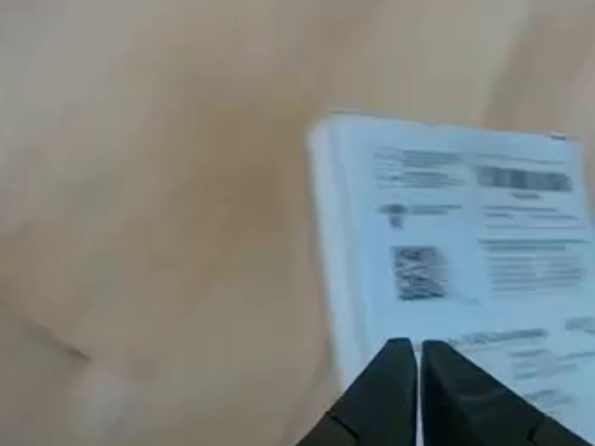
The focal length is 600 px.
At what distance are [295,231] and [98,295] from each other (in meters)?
0.047

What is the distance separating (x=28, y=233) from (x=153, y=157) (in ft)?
0.099

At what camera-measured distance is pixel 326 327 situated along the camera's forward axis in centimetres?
14.2

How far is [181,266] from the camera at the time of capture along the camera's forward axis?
13.2 centimetres

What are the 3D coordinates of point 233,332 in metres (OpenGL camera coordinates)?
(-0.014, -0.024, -0.133)

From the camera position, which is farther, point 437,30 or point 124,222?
point 437,30

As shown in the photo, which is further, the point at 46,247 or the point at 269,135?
the point at 269,135

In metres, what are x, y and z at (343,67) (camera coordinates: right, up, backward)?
(0.013, 0.042, -0.165)

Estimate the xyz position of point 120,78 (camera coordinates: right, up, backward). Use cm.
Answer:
(-3.8, 3.2, -13.8)

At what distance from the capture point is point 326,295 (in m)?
0.144

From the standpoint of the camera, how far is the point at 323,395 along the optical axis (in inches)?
5.41

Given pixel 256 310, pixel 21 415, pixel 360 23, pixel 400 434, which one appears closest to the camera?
pixel 400 434

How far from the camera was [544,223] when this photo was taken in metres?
0.176

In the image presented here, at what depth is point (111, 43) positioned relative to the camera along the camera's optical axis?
140mm

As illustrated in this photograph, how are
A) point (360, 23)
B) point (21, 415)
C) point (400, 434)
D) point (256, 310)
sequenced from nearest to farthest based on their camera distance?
point (400, 434) < point (21, 415) < point (256, 310) < point (360, 23)

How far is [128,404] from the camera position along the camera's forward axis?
4.75 inches

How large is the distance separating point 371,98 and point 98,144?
73mm

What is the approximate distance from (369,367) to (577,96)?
0.161 meters

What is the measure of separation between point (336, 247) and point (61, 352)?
0.064 metres

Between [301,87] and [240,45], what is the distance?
18 millimetres

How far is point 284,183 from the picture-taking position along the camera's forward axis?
148mm

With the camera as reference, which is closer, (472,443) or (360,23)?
(472,443)

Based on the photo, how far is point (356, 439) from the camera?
6.6 centimetres
